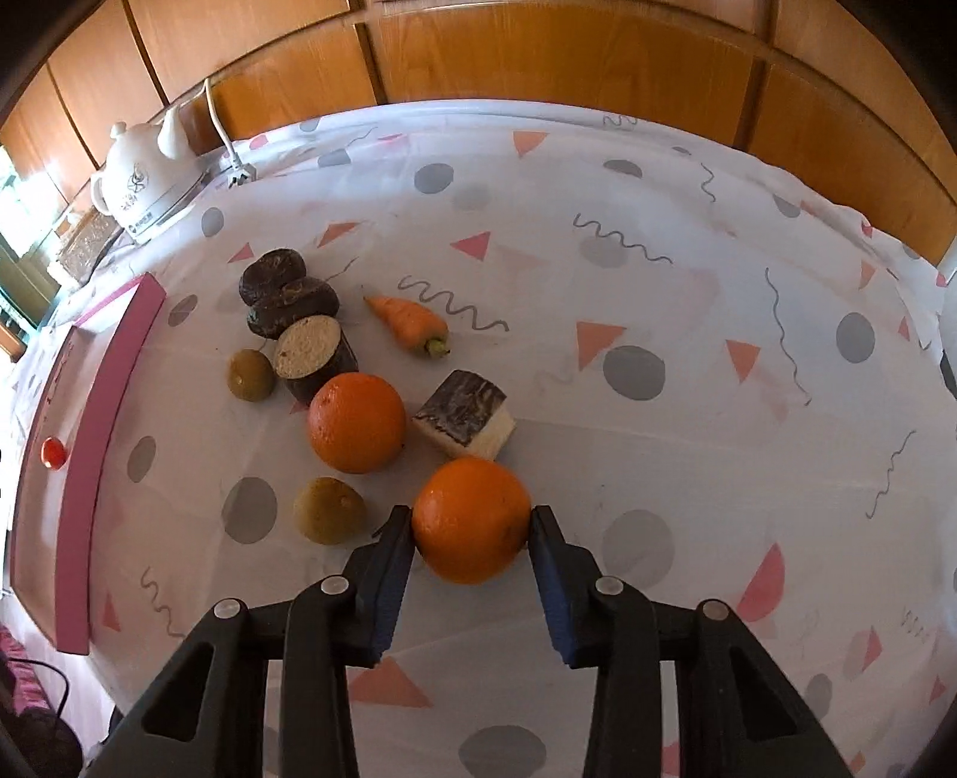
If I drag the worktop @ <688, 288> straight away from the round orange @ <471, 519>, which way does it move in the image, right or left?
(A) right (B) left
(A) right
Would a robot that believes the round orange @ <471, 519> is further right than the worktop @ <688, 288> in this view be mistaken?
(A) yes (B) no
(A) yes
